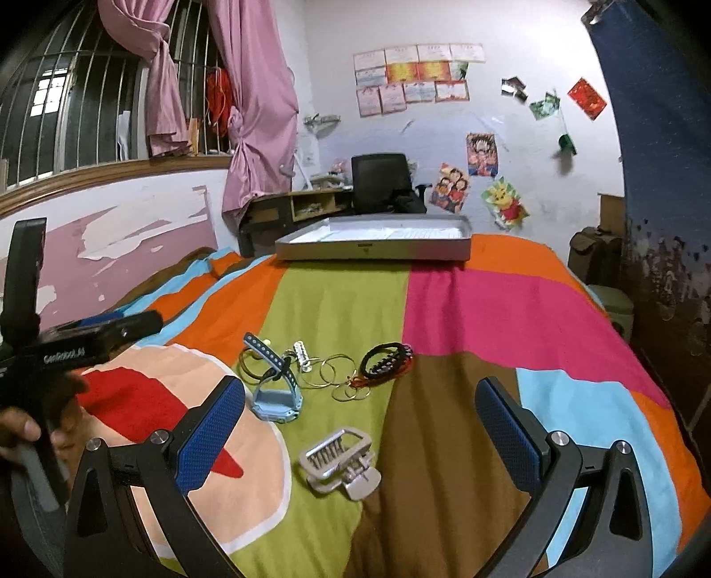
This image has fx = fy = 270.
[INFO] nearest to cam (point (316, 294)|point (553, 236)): point (316, 294)
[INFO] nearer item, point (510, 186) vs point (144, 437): point (144, 437)
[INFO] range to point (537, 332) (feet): 1
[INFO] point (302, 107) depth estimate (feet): 6
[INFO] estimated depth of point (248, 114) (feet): 4
